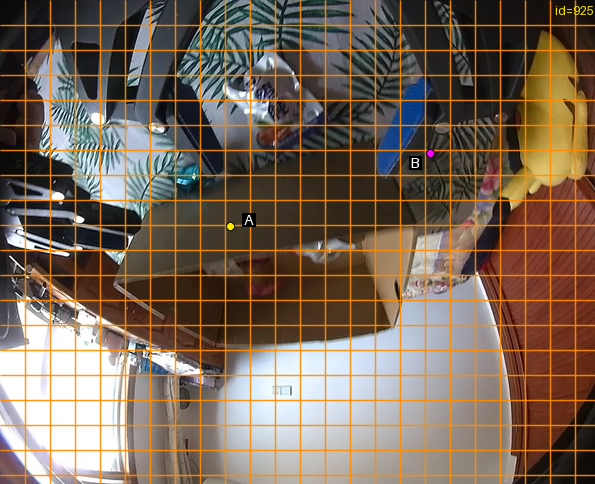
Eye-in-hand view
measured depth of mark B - 21.7 cm
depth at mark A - 17.7 cm
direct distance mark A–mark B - 22.5 cm
